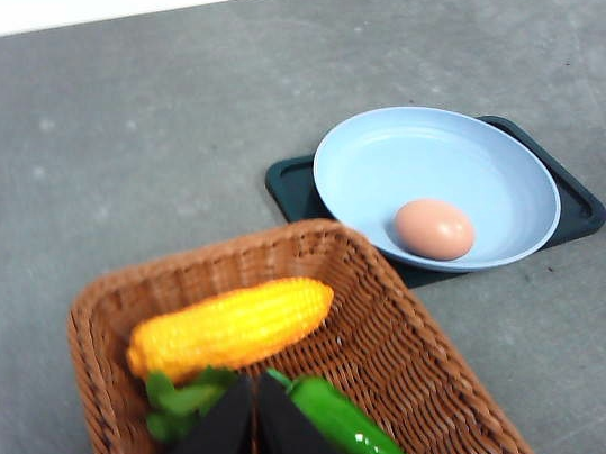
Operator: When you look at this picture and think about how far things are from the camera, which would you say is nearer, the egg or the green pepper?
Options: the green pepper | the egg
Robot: the green pepper
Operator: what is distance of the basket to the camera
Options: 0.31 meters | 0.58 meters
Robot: 0.31 meters
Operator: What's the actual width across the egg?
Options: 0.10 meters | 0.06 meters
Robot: 0.06 meters
